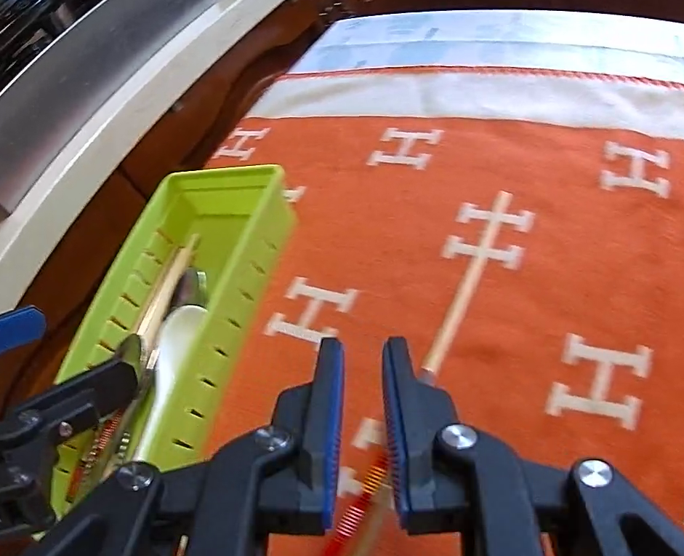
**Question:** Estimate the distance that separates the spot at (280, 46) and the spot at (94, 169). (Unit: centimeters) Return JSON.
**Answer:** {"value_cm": 30.5}

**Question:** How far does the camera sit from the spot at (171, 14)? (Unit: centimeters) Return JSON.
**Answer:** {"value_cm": 41.6}

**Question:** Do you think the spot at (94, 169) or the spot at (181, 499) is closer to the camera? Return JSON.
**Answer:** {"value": "spot at (181, 499)"}

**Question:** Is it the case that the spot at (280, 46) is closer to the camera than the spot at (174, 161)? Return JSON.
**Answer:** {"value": false}

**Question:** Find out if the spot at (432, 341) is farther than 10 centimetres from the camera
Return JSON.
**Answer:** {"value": true}

